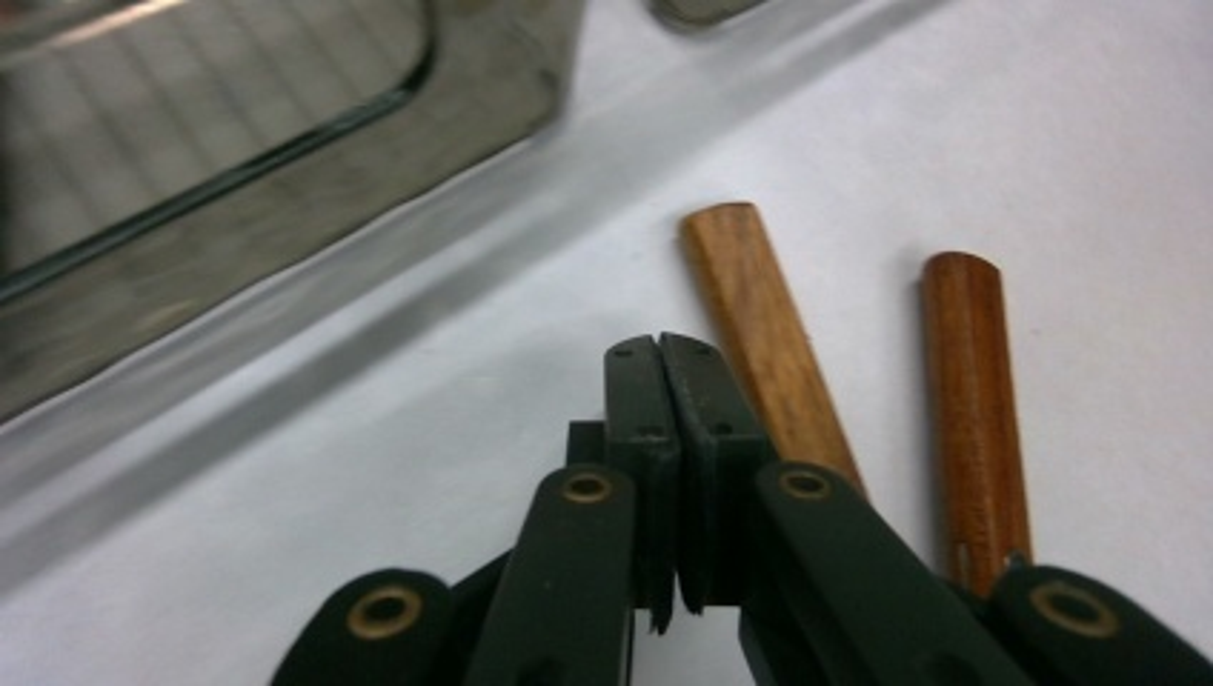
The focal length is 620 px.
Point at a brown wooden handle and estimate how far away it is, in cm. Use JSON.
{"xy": [962, 284], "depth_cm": 12.3}
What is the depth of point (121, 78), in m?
0.118
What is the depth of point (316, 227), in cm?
10.4
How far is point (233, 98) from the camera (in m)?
0.120
